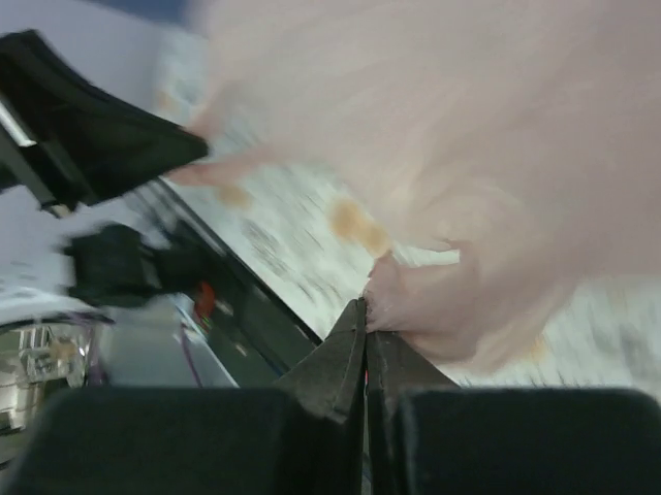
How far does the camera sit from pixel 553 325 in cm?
26.8

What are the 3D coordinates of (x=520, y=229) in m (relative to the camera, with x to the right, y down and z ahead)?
(0.124, -0.012, 0.282)

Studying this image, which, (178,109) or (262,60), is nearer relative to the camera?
(262,60)

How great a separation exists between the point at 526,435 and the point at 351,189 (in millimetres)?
377

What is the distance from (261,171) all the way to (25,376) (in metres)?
0.787

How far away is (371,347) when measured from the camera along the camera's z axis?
0.099 m

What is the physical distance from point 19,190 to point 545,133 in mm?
741

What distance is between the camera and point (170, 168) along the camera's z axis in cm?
32.0

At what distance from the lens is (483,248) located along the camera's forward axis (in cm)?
30.0

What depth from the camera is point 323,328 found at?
16.73 inches

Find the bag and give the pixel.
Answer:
[548,134]

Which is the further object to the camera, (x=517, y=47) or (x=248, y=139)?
(x=248, y=139)

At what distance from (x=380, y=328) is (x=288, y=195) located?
367 mm

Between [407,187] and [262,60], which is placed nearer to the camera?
[407,187]

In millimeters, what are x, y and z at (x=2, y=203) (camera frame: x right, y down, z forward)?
(-483, -65, 700)

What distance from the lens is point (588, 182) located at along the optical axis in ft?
0.833

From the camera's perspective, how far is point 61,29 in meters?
0.636

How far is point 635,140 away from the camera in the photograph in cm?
23.6
